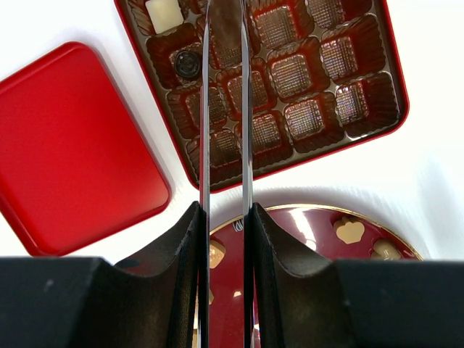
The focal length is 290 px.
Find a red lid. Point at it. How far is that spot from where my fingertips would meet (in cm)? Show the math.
Where the fingertips would meet: pixel (226, 210), depth ≈ 14.9 cm
Red lid: pixel (81, 177), depth ≈ 30.7 cm
Forward = object depth − fingertip depth = 30.7 − 14.9 = 15.8 cm
Right of the fingertips ≈ -16.1 cm
Down from the fingertips ≈ -1.6 cm
Total distance = √(forward² + right² + down²) = √(15.8² + (-16.1)² + (-1.6)²) = 22.6 cm
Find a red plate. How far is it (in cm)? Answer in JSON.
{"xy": [308, 222], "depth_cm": 29.8}
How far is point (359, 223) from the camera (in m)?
0.278
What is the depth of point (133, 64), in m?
0.275
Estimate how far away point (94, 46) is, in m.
0.273
